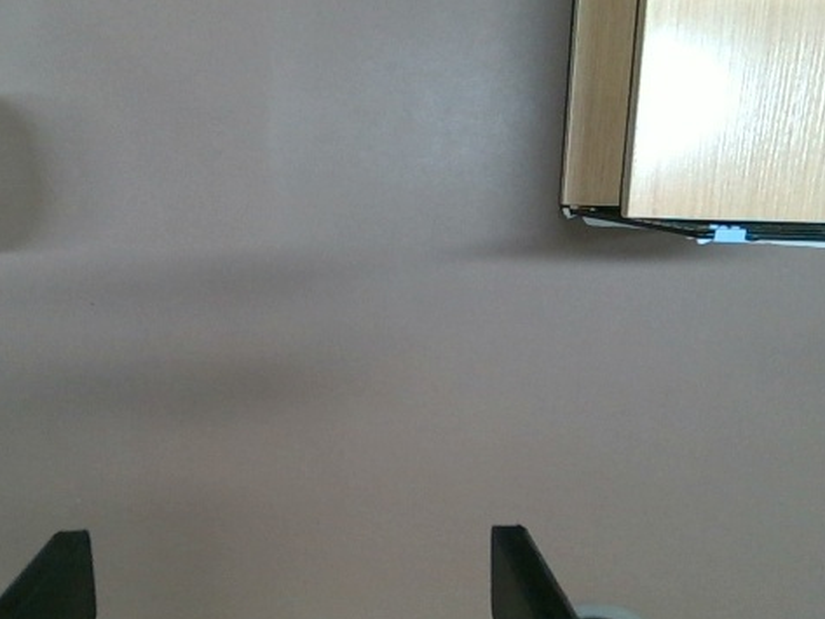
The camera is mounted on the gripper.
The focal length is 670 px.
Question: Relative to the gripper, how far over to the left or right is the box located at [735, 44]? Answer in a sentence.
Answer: The side offset from the fingertips to the box located at [735, 44] works out to 25.0 centimeters right.

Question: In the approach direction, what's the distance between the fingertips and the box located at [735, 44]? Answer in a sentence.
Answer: Along where the gripper points, the separation between its tips and the box located at [735, 44] is 27.9 centimeters.

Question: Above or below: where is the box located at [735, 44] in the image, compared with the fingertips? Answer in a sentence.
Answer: In the image, the box located at [735, 44] is above the fingertips.

